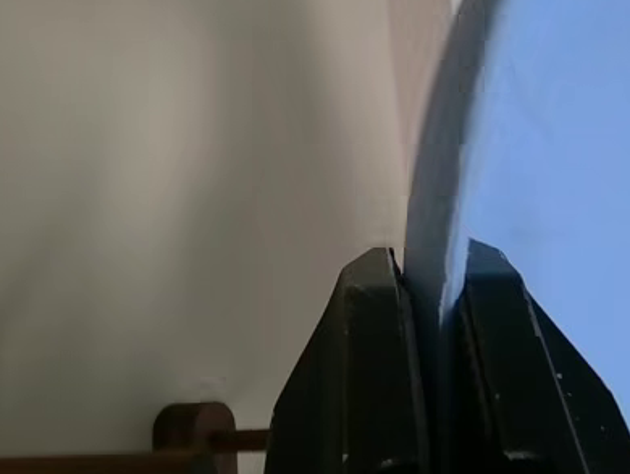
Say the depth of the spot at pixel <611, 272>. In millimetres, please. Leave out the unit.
144
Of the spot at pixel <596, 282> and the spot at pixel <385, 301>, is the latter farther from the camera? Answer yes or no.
no
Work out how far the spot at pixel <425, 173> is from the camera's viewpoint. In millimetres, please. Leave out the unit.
79
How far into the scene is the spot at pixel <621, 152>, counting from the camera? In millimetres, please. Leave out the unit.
145
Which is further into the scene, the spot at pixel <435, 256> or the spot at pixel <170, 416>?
spot at pixel <170, 416>
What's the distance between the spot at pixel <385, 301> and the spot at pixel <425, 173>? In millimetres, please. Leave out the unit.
18
